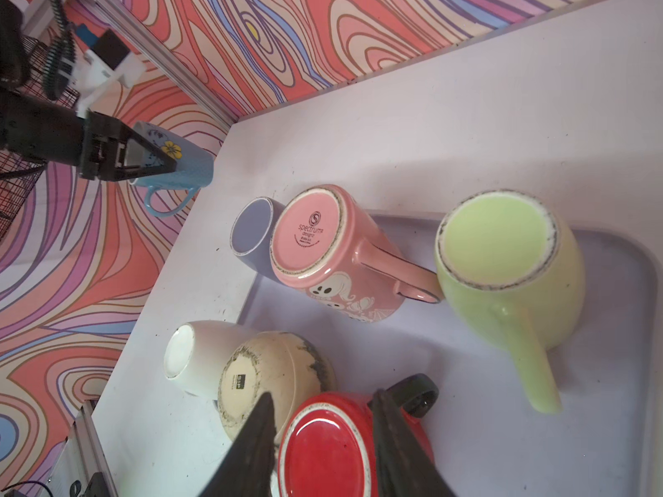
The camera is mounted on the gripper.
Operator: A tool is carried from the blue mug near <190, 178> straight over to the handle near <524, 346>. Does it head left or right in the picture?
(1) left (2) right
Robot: 2
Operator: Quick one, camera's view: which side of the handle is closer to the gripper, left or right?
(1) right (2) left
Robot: 2
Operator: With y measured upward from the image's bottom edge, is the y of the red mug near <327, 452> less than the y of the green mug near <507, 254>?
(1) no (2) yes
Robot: 2
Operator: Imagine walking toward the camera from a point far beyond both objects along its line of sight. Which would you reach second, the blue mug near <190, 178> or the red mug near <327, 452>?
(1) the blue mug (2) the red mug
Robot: 2
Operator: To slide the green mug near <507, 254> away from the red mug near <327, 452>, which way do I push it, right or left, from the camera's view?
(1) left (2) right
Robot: 2
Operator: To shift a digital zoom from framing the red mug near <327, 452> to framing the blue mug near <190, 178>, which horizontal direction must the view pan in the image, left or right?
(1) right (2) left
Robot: 2
